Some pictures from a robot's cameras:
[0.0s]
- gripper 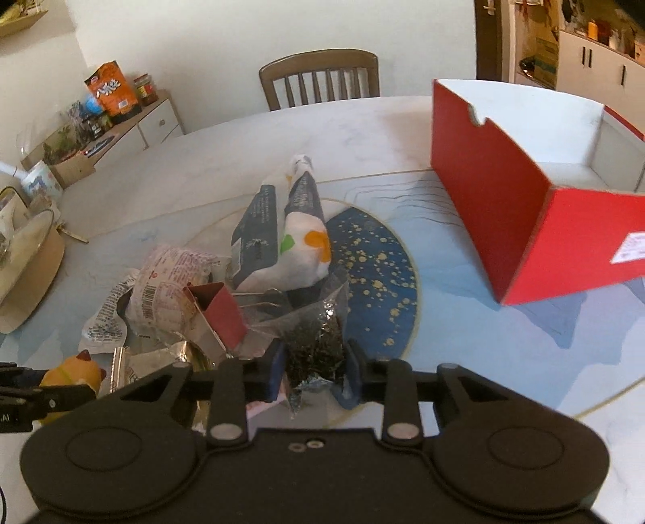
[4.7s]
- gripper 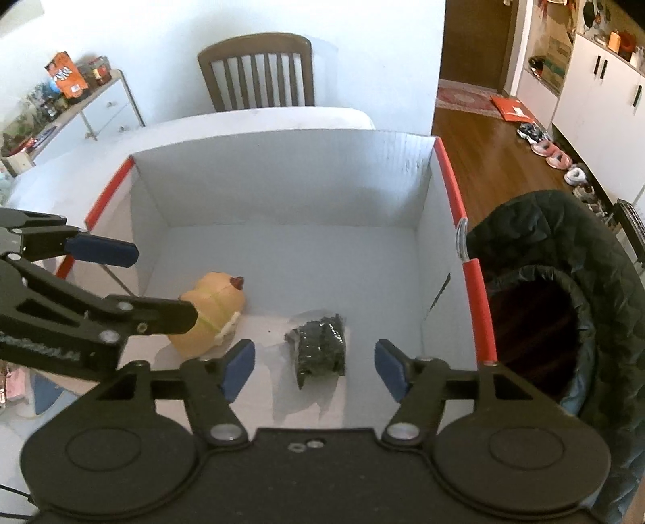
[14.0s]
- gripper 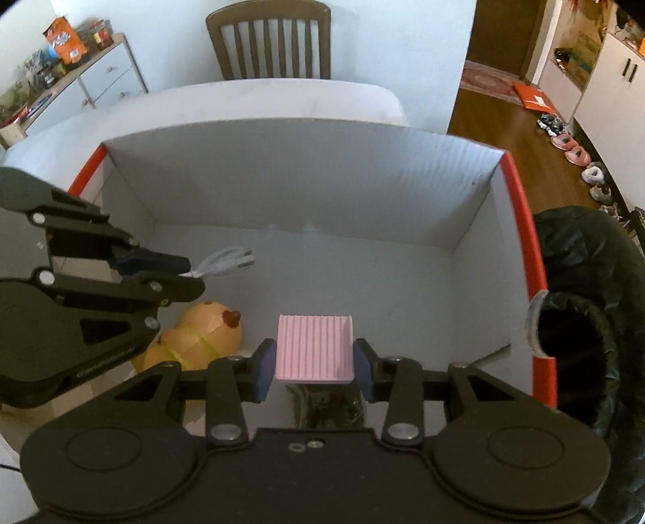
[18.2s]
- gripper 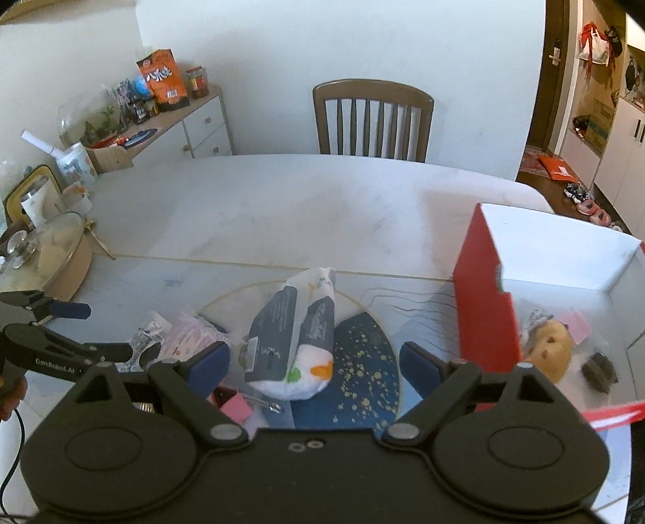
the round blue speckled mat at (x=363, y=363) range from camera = 270 millimeters
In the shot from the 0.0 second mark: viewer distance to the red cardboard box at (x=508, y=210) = 167 millimeters
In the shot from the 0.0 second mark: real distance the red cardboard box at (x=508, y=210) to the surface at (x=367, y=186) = 176 millimeters
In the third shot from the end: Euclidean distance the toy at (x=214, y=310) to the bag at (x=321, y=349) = 78 millimeters
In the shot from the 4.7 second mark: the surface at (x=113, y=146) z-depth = 452 millimeters
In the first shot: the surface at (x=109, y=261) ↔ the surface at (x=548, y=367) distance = 437 millimeters
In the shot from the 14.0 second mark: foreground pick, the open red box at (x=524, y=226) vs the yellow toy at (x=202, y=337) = The open red box
